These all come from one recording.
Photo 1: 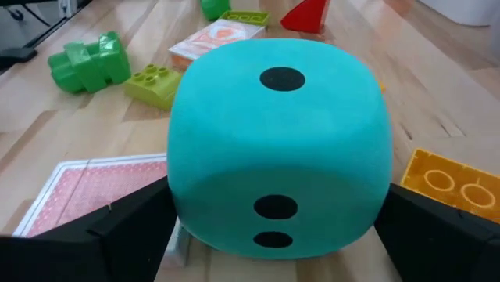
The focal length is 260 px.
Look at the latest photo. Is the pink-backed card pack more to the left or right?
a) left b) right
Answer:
a
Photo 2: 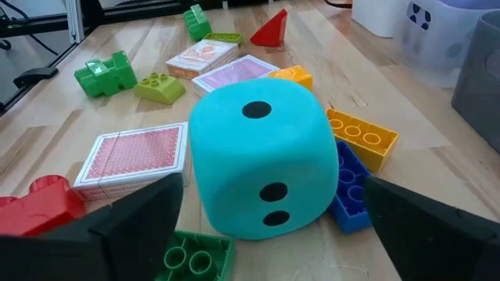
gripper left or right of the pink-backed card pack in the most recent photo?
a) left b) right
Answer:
b
